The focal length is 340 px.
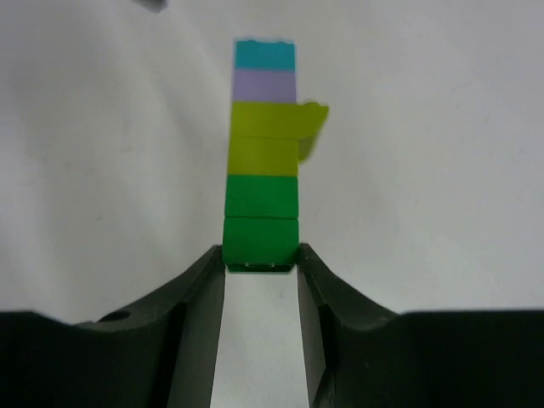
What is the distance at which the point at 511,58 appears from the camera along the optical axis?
0.345 metres

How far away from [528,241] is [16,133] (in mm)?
457

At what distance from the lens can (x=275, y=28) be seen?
1.093ft

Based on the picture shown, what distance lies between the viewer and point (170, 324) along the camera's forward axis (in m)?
0.069

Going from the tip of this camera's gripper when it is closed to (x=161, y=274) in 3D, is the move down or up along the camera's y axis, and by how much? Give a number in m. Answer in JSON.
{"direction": "down", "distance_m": 0.035}

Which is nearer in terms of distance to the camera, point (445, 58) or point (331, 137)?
point (331, 137)

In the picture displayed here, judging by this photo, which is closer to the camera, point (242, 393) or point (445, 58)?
point (242, 393)

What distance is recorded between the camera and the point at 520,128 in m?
0.325

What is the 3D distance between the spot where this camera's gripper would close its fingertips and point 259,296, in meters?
0.128

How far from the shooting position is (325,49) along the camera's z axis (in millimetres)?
331

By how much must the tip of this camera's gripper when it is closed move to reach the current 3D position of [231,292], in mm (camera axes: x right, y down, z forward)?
(-28, 49, 115)

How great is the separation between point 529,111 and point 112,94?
0.402 m

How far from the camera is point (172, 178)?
0.285 metres

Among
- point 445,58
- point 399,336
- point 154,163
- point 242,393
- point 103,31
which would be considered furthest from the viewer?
point 445,58

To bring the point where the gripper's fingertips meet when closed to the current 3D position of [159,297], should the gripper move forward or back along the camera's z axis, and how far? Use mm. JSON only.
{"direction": "back", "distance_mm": 62}

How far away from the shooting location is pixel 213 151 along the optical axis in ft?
0.965

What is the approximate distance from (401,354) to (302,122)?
13.3 centimetres

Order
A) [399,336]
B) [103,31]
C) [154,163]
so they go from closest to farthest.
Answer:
[399,336]
[154,163]
[103,31]

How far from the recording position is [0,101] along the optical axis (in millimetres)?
292

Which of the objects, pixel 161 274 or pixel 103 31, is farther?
pixel 103 31

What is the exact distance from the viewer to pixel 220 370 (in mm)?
250

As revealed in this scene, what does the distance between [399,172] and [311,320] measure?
244 mm

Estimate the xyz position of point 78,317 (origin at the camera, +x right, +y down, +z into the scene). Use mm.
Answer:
(-148, 84, 252)

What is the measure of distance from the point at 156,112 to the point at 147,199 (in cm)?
8.1

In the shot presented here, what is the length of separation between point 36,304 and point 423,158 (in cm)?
34.4

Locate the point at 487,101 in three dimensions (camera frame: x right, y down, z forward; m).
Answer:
(0.212, -0.104, 0.330)

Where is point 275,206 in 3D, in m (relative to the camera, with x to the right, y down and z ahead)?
(0.001, 0.000, 0.143)
